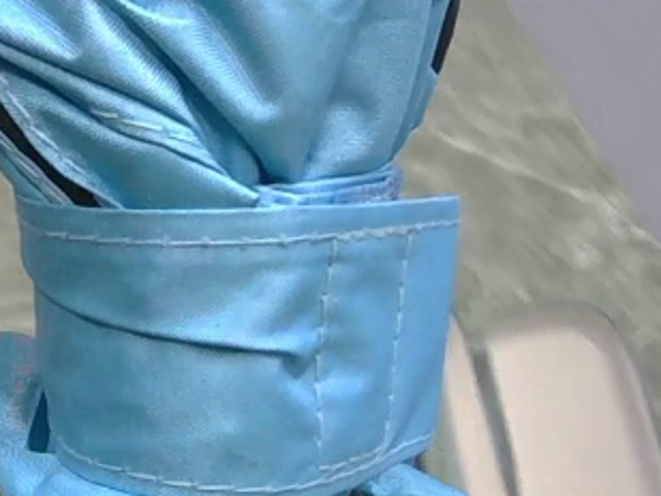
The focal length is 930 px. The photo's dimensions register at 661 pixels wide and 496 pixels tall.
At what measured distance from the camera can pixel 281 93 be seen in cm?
9.1

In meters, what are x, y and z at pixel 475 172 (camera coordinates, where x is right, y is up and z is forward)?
(0.089, 0.046, 0.601)

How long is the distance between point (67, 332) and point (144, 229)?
15mm

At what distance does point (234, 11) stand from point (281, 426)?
0.131 feet

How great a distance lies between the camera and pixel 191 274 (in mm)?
87

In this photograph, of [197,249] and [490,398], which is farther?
[490,398]

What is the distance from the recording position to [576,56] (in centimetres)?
67.3

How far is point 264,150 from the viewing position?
92 millimetres

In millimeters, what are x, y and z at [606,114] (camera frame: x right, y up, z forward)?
(185, 89, 666)

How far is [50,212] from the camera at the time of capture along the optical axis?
0.295 ft

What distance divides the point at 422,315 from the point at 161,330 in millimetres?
30

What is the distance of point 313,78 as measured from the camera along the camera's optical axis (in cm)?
9.2

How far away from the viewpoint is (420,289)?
0.10m

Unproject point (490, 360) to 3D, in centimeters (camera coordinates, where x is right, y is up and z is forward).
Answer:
(8.8, -6.4, 52.9)

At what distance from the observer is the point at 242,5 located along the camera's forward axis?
8.9 centimetres

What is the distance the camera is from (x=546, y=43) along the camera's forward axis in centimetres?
68.9

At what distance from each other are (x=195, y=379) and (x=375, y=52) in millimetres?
38

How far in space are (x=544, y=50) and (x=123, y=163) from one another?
0.64m

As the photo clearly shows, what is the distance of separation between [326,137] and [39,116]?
0.095 ft
